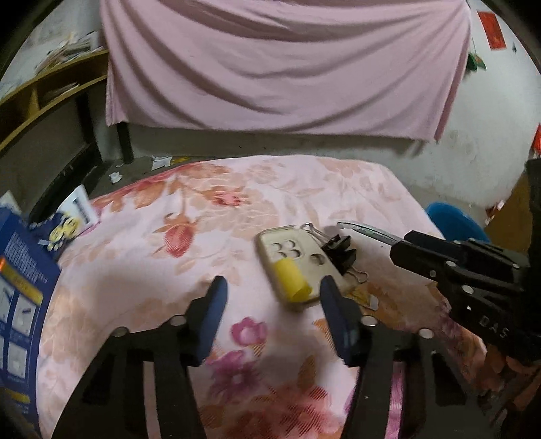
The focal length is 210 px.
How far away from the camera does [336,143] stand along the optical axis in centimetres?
102.4

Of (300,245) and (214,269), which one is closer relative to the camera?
(214,269)

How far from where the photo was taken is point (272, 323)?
0.12m

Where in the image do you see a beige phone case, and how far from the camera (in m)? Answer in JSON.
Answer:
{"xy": [292, 260], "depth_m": 0.140}

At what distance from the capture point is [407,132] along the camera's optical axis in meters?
0.86

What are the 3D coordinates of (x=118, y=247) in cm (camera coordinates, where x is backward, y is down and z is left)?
(-12.9, 1.6, 11.9)

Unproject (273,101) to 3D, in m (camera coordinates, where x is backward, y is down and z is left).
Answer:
(-0.771, -0.539, -0.008)

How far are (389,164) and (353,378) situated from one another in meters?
1.33

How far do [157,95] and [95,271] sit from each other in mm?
883

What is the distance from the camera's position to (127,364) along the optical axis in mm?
47

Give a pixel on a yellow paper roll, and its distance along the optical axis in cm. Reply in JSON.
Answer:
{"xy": [292, 280], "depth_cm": 12.6}

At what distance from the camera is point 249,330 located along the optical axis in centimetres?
10.9

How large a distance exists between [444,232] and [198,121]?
3.133ft

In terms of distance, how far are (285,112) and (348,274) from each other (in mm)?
848

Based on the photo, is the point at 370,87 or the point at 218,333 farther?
the point at 370,87

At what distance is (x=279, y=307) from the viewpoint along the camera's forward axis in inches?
4.90

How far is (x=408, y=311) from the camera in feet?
0.41

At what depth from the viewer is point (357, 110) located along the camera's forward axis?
803 mm
